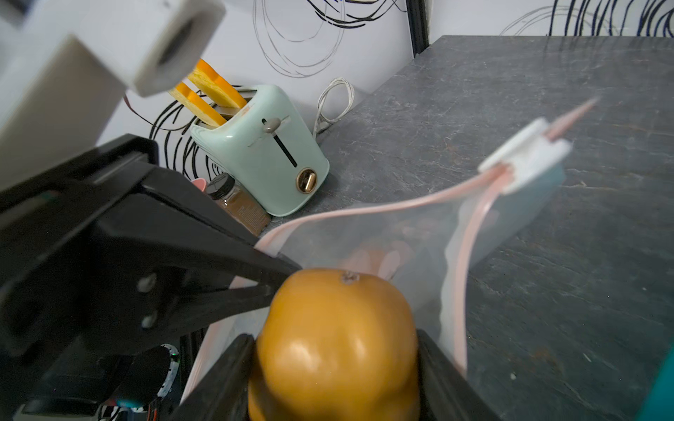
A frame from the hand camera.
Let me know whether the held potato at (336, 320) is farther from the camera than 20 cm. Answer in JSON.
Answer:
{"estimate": false}
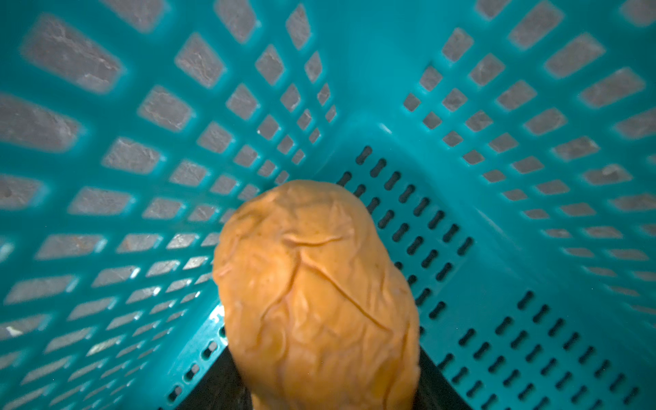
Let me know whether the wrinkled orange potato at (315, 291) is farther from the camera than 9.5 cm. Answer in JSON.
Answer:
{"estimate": false}
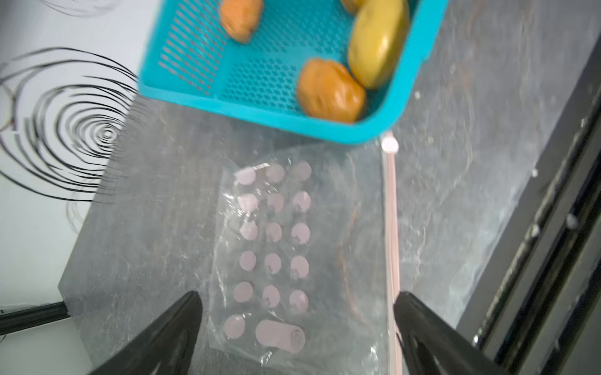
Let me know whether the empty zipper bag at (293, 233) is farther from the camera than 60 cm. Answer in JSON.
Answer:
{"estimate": false}
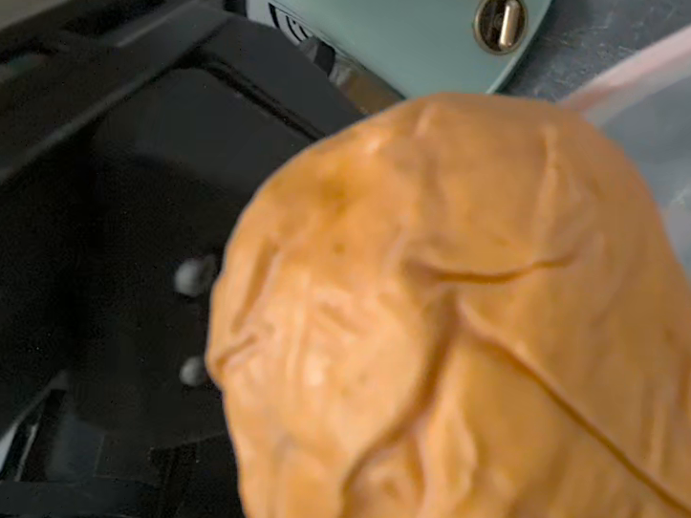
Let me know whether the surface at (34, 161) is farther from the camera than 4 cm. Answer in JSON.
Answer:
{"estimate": true}
